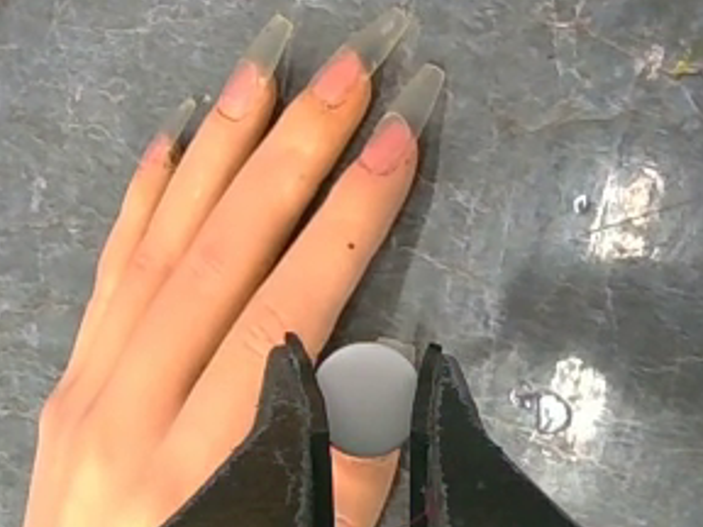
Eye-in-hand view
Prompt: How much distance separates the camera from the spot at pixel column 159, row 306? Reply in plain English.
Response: I'd say 20.0 centimetres.

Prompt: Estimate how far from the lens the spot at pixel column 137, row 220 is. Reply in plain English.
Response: The depth is 21.6 centimetres.

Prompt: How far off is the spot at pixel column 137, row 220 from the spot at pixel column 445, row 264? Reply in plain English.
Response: approx 7.4 centimetres

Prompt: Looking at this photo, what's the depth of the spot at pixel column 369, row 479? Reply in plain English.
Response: I'd estimate 18.0 centimetres.

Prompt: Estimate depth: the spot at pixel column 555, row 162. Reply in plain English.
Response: Estimated at 16.7 centimetres.

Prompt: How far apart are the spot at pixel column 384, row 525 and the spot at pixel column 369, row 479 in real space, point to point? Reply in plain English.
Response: Roughly 2.4 centimetres.

